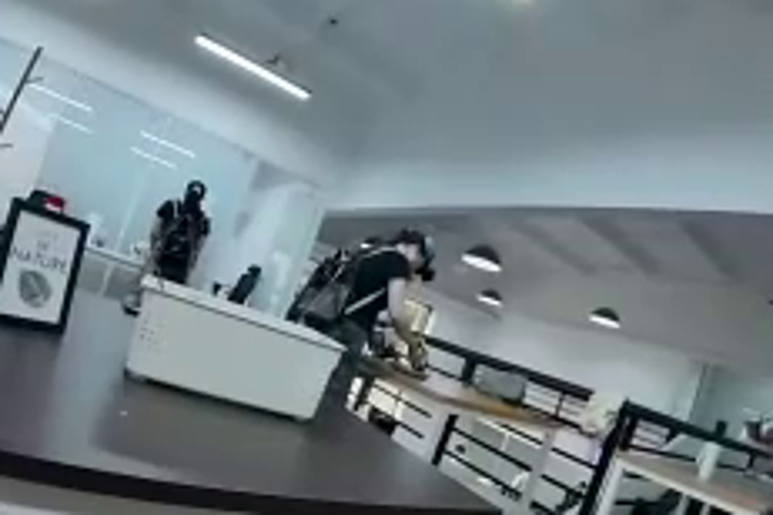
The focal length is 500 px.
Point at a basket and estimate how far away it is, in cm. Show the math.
Location: (239, 349)
Endpoints: (135, 324), (327, 385)
Apparent size = √((327 − 135)² + (385 − 324)²) = 201 px
Real size ≈ 32.6 cm
Depth = focal length × real size ÷ apparent size = 500 × 32.6 ÷ 201 = 81.1 cm
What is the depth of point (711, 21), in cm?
287.0
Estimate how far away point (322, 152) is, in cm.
581.7
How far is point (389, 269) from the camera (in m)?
2.638
